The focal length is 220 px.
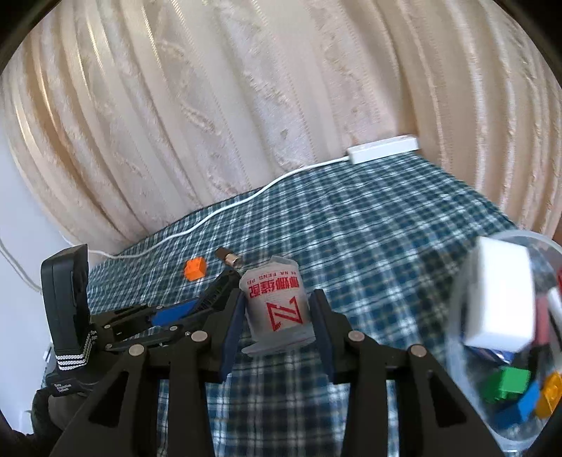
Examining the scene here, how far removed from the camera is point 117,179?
461 millimetres

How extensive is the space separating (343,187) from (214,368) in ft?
1.23

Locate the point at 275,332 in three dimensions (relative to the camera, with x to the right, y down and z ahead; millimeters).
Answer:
(-1, 52, 113)

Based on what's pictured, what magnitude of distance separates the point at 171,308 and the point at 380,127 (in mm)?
535

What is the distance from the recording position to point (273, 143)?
17.47 inches

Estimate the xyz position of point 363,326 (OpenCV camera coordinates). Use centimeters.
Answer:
(8.3, 8.2, 18.3)

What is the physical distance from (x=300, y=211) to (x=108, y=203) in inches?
21.55

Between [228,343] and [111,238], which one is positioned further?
[111,238]

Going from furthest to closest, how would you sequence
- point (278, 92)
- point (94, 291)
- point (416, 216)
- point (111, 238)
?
point (111, 238), point (94, 291), point (278, 92), point (416, 216)

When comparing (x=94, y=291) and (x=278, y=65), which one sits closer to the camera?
(x=278, y=65)

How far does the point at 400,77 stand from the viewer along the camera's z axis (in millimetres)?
302

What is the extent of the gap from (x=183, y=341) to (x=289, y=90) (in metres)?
0.45

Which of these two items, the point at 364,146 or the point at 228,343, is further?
the point at 364,146

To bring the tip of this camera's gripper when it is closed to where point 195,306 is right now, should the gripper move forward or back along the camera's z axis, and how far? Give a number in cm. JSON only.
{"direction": "forward", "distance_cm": 7.4}

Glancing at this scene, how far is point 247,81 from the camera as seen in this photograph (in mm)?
341

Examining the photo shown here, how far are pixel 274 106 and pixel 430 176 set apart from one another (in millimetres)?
334

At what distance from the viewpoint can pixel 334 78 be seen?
1.139ft

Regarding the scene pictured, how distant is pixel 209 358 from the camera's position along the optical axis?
0.07m

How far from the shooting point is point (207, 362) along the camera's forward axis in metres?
0.07

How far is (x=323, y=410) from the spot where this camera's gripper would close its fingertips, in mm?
113

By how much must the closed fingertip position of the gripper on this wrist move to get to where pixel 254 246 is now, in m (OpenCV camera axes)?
(-0.037, -0.026, 0.222)

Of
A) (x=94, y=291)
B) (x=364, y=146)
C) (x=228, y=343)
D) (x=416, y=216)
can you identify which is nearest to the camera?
(x=228, y=343)

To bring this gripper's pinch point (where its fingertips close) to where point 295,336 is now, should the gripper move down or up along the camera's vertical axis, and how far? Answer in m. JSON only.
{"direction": "down", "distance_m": 0.020}

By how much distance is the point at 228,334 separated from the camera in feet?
0.27

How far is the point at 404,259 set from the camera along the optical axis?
0.705ft

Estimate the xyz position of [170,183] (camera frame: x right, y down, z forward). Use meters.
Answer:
(-0.267, -0.140, 0.483)

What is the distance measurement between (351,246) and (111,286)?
0.60 m
